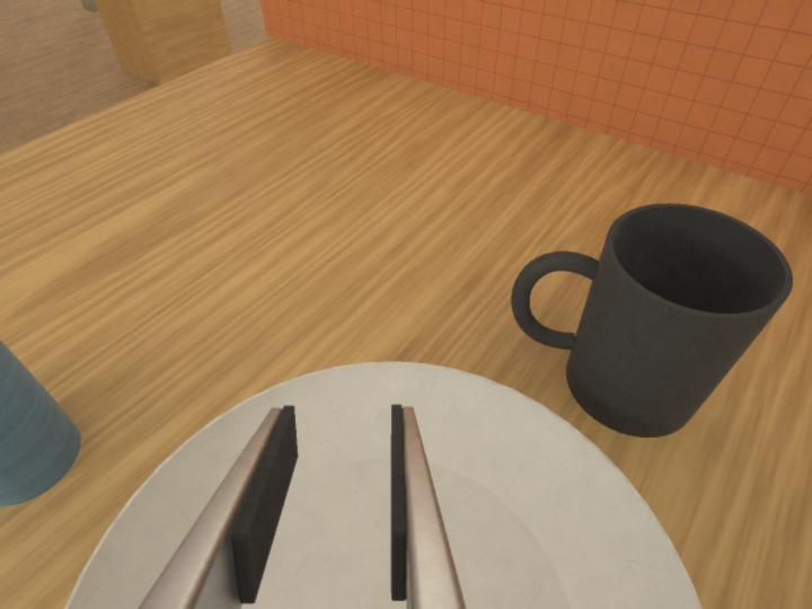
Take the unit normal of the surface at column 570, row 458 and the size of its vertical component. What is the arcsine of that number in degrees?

about 50 deg

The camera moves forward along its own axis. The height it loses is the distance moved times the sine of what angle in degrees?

about 47 deg

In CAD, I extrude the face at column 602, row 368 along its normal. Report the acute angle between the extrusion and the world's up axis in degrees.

about 89 deg

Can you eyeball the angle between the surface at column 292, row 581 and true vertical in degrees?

about 90 deg

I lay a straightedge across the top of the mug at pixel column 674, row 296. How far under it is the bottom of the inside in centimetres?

about 9.0 cm

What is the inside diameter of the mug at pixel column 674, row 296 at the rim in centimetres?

about 7.0 cm

